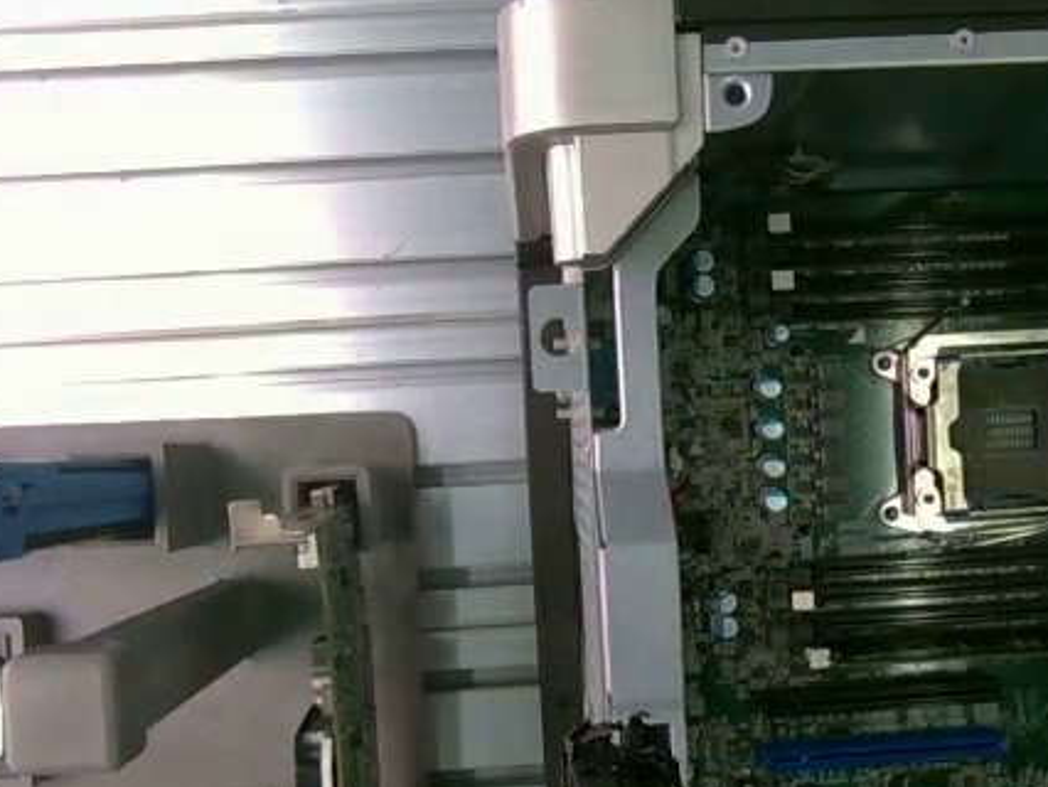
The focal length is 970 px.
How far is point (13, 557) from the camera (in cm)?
24.5
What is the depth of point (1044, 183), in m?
0.352
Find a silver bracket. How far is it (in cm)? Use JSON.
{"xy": [559, 355], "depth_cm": 22.2}
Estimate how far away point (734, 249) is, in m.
0.354
